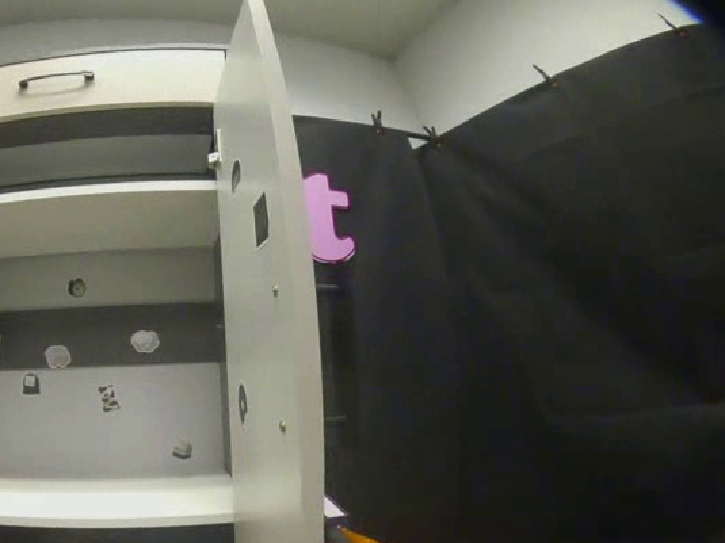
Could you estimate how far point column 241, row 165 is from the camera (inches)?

17.2

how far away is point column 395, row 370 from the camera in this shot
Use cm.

122.9

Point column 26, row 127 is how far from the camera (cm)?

50.5

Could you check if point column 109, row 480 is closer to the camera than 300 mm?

no

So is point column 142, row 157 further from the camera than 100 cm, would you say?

no

